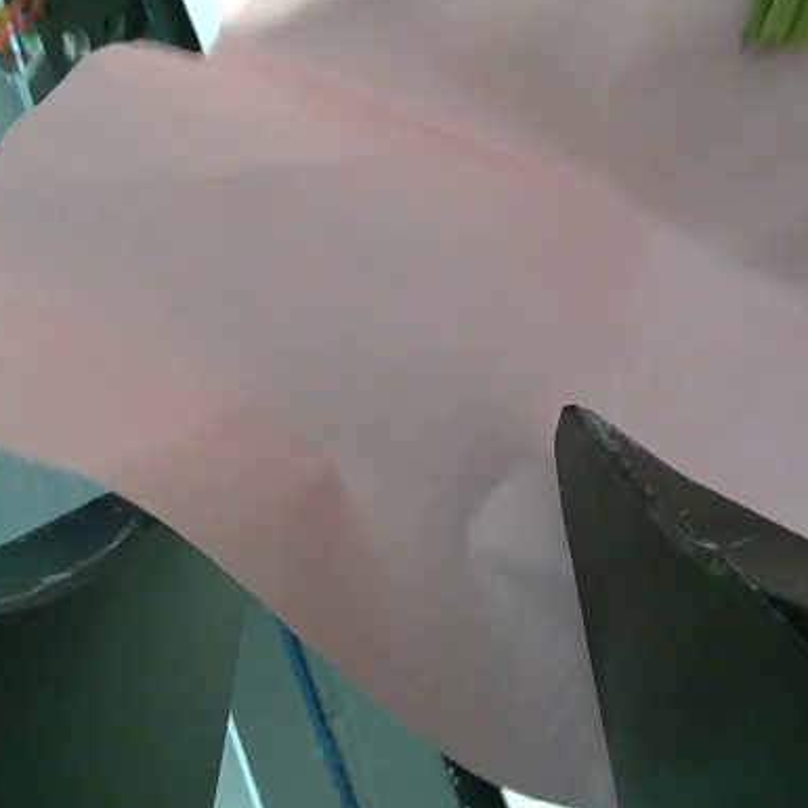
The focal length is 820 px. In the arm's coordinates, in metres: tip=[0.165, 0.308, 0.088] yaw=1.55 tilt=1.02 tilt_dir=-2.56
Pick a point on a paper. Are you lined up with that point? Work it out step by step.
Paper: at (731, 223)
Where the gripper would land, going straight down: (577, 382)
Offset right in the image ≈ 0.027 m
Offset up in the image ≈ 0.037 m
Image right, in the arm's axes = (cos(yaw), sin(yaw)) = (cos(1.55), sin(1.55)) = (0.021, 1.000)
Image up, in the arm's axes = (-sin(yaw), cos(yaw)) = (-1.000, 0.021)
Move = offset right × image right + offset up × image up = 0.027 × (0.021, 1.000) + 0.037 × (-1.000, 0.021) = (-0.036, 0.028) m
New position = tip + move = (0.165, 0.308) + (-0.036, 0.028) = (0.129, 0.336) m
Distance to move = √((-0.036)² + 0.028²) = 0.046 m
Lined up (within 0.02 m)? 0.046 ≥ 0.02, so no
